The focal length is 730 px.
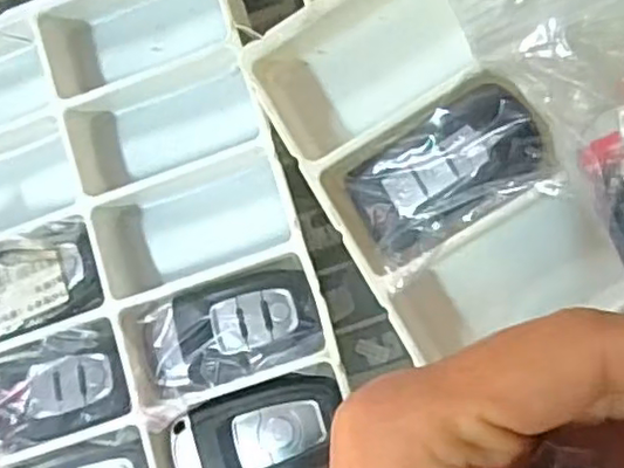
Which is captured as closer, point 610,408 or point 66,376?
point 610,408

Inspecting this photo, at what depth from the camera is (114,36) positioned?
0.35m

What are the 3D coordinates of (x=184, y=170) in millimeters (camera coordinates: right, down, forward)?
(-57, -29, 331)

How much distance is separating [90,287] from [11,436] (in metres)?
0.07

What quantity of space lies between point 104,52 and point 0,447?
0.18 metres

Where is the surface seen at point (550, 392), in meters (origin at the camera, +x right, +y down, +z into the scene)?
(0.040, 0.026, 0.120)

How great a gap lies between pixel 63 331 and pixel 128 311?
2.7 centimetres

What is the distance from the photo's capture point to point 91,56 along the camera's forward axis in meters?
0.35

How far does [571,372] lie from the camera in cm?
12.1

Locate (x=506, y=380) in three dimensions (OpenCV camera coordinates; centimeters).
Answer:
(3.2, 2.4, 12.0)

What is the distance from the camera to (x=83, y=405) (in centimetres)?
32.4

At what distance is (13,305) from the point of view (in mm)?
332

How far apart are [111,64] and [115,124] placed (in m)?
0.03

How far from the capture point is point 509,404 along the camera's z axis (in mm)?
119

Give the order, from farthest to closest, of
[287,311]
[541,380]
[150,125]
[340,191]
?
[150,125]
[287,311]
[340,191]
[541,380]

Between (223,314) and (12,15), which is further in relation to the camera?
(12,15)

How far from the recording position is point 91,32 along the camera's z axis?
348mm

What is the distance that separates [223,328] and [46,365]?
78 mm

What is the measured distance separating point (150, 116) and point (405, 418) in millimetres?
255

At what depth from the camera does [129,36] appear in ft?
1.13

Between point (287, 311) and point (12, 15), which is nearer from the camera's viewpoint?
point (287, 311)

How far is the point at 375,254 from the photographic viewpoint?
24.7 centimetres

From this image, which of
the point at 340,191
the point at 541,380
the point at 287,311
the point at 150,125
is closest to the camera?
the point at 541,380
